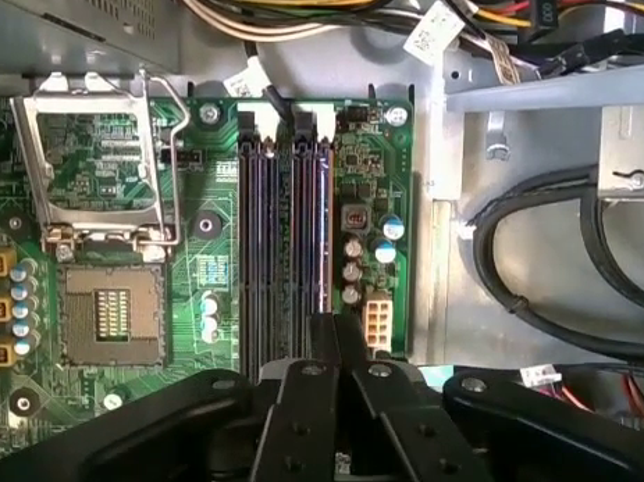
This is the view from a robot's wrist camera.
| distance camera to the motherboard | 8.3 inches |
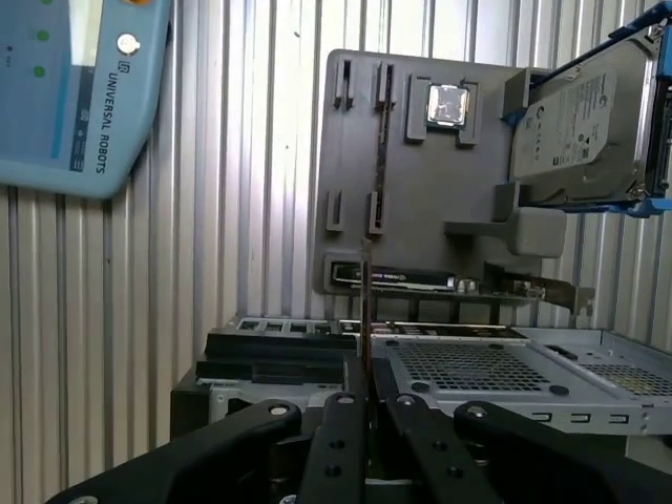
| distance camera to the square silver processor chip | 14.0 inches |
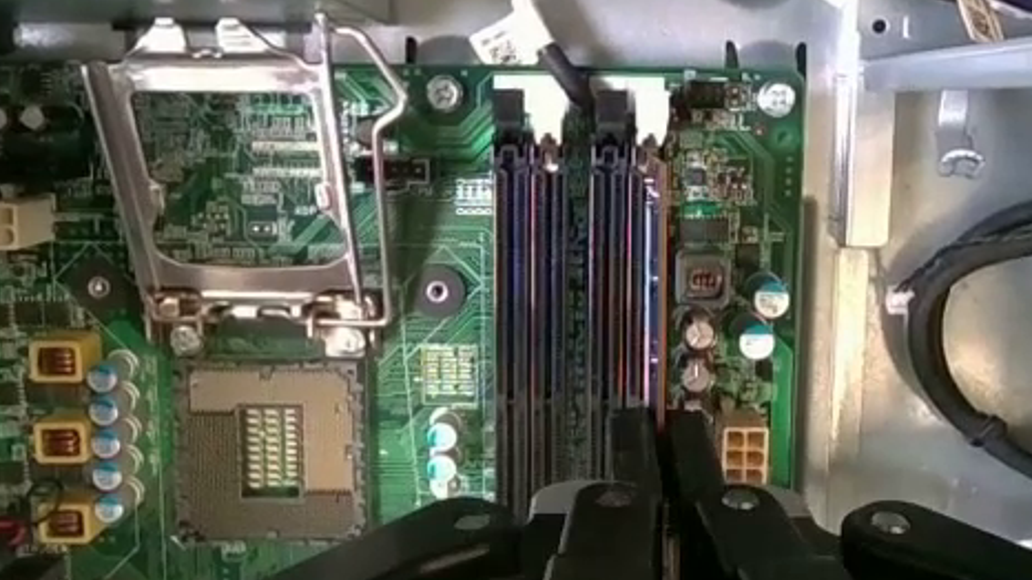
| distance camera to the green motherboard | 7.4 inches |
